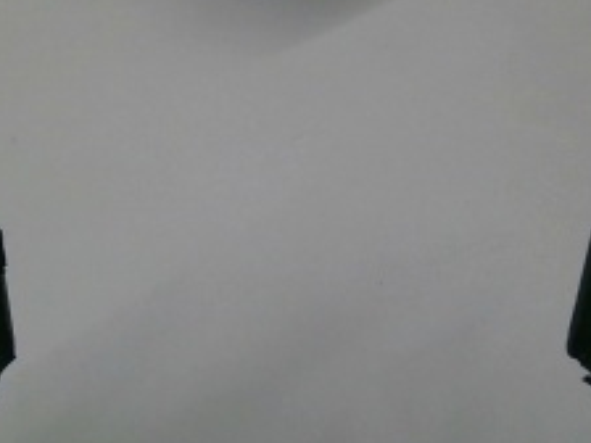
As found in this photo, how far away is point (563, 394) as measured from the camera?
15.2 cm

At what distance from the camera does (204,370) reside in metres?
0.15

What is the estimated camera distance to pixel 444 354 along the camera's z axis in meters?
0.16

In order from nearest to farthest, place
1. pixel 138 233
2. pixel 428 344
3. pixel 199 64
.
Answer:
pixel 428 344
pixel 138 233
pixel 199 64

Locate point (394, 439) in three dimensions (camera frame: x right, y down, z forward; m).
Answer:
(0.024, 0.053, 0.140)

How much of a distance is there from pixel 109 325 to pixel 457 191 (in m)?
0.12

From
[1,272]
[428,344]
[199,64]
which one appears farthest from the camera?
[199,64]

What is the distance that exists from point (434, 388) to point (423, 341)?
1.4 centimetres

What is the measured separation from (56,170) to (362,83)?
0.425 feet

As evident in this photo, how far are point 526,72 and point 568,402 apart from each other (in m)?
0.16

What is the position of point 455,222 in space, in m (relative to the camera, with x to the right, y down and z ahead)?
(0.052, 0.001, 0.193)

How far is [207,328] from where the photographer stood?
158 mm

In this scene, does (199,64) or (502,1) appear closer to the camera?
(199,64)

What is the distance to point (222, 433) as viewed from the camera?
13.8 centimetres

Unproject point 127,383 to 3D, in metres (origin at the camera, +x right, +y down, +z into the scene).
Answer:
(-0.044, 0.042, 0.145)

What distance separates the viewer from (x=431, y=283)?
6.88 inches

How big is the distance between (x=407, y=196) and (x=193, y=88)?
3.98 inches

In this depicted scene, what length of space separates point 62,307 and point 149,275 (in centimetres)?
2.7

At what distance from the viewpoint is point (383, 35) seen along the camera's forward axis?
27.5 centimetres

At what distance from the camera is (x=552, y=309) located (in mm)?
171

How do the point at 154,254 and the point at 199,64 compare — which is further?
the point at 199,64

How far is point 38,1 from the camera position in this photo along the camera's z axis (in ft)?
0.94

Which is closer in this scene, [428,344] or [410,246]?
[428,344]
